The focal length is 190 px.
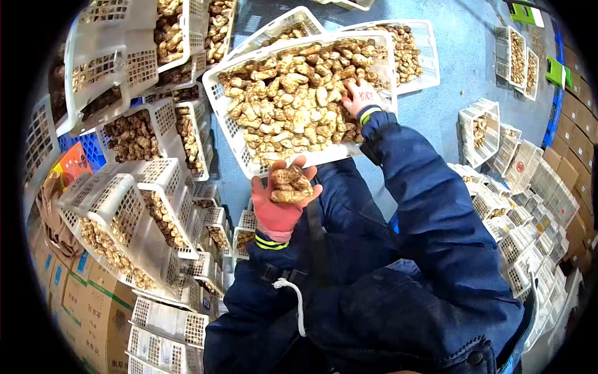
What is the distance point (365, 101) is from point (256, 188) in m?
0.325

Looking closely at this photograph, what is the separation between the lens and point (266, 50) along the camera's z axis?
350 millimetres

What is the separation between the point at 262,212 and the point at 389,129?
294 millimetres

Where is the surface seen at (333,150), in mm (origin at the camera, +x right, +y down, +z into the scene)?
(60, -108, 560)

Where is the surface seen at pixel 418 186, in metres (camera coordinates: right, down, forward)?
(0.184, -0.001, 0.301)

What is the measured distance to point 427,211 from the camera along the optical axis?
256mm

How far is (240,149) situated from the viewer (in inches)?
20.28

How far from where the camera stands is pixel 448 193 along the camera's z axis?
244 mm

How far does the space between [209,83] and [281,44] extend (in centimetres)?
19.9

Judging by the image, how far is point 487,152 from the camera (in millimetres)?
1038

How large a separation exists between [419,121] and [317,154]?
83.3 centimetres

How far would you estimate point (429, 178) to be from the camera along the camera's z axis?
0.292 metres

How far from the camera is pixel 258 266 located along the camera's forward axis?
0.322 metres

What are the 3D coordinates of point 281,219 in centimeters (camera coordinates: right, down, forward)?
(-5.7, 5.9, 34.0)

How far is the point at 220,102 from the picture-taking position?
42.7 centimetres

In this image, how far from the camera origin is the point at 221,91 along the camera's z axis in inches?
16.85

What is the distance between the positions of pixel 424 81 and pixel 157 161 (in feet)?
3.855
